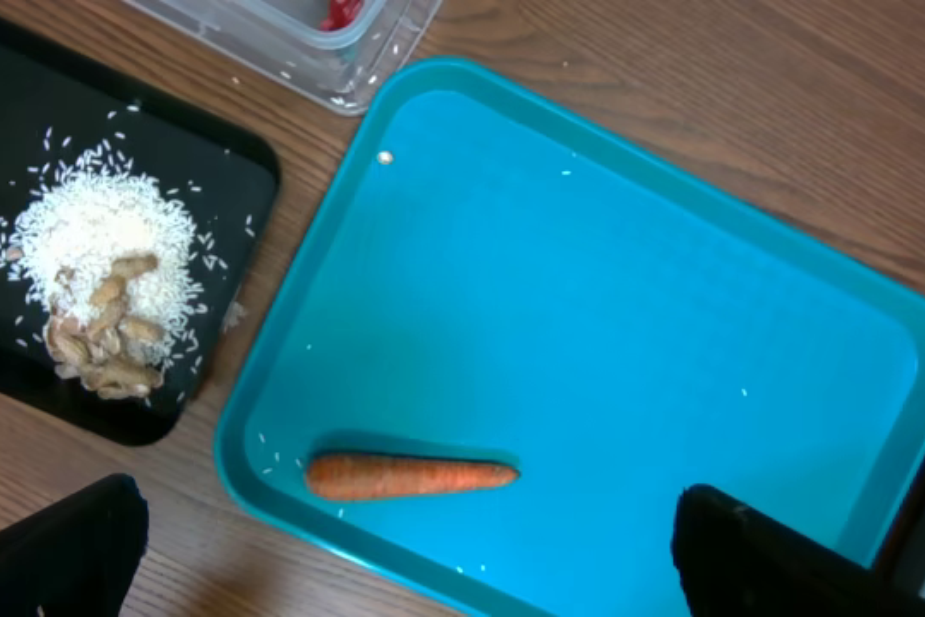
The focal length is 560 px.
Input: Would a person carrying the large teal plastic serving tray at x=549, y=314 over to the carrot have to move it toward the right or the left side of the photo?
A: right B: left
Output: B: left
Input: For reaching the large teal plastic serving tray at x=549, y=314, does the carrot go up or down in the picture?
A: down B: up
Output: B: up
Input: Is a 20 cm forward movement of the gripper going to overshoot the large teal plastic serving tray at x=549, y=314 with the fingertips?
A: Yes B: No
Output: B: No
